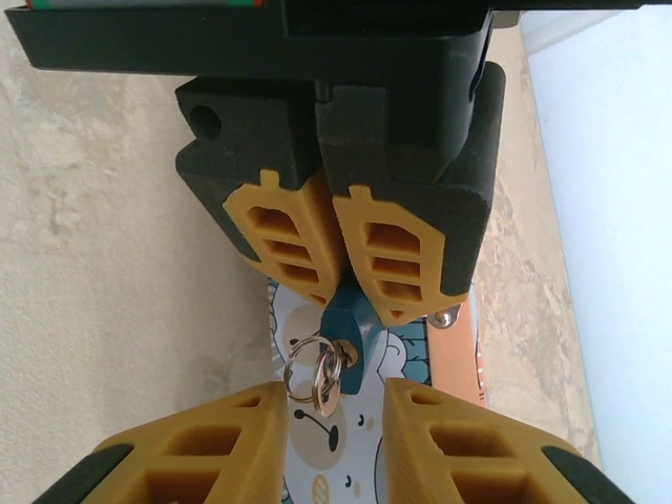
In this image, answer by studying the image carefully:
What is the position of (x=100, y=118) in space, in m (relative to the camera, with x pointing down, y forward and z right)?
(-0.058, 0.181, -0.103)

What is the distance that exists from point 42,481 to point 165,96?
0.171 metres

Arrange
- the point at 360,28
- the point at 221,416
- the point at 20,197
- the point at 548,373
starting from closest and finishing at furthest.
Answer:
the point at 360,28 < the point at 221,416 < the point at 20,197 < the point at 548,373

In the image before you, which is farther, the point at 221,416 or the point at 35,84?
the point at 35,84

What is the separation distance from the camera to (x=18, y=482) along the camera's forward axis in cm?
14.7

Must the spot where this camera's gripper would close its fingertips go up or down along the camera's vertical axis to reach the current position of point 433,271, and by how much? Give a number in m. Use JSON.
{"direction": "up", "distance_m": 0.029}

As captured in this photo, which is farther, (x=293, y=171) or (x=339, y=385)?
(x=339, y=385)

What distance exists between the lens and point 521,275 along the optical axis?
0.428 m

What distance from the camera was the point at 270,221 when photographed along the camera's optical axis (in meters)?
0.087

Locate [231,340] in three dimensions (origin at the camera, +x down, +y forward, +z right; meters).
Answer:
(0.046, 0.208, -0.051)

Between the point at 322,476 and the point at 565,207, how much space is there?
1.893ft

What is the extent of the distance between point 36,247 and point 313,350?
0.115 meters

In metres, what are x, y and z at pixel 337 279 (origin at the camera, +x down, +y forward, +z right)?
(0.007, 0.101, 0.001)

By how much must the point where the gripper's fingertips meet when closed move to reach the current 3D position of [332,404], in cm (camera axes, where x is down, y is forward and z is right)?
(0.2, 0.2, -0.1)

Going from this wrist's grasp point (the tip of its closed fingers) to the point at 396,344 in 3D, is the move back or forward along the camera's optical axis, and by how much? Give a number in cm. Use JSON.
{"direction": "forward", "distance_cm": 4.2}

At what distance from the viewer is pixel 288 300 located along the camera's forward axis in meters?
0.153

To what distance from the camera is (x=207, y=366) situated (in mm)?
198

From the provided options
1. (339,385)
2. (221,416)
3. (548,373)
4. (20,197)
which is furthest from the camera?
(548,373)

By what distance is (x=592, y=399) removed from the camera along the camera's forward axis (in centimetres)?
58.3

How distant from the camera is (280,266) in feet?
0.335

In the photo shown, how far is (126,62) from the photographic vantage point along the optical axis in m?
0.060

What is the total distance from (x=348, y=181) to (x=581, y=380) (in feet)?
1.810

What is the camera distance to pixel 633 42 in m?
0.516

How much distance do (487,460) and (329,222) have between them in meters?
0.051

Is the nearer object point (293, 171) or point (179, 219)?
point (293, 171)

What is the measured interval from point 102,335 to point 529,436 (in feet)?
0.539

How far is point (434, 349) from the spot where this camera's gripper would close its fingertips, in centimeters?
4.8
